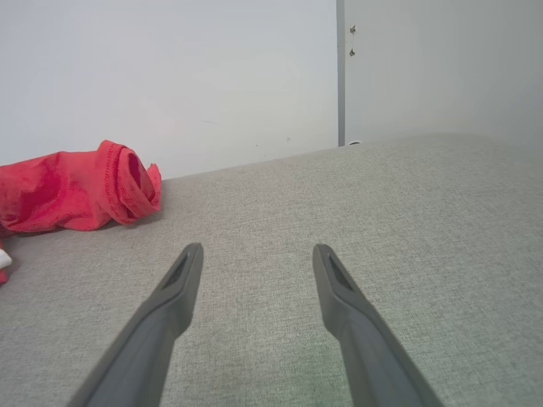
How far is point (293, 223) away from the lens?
237 millimetres

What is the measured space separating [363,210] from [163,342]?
0.205m

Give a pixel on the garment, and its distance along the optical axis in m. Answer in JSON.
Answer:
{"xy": [57, 193], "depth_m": 0.261}

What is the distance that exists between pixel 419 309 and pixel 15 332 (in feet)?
0.861

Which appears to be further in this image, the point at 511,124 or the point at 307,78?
the point at 511,124

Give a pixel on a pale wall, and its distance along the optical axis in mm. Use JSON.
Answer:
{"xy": [119, 68], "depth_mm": 444}

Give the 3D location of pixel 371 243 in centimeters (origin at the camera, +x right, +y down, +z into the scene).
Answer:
(7.2, 2.9, 21.0)

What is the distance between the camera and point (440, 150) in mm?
342

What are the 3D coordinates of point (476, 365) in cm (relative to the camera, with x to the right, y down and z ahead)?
(9.9, 7.8, 13.8)

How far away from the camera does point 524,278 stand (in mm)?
175

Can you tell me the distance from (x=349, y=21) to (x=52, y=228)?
0.548 m

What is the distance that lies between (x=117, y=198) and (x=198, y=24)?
0.349 metres

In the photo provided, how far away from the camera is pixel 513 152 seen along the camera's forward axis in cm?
31.6

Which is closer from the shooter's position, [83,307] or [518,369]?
[518,369]

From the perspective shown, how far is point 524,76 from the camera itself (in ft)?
1.955

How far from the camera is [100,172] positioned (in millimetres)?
219

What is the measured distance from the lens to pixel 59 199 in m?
0.260

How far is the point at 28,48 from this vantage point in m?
0.408

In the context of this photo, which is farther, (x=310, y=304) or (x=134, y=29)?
(x=134, y=29)
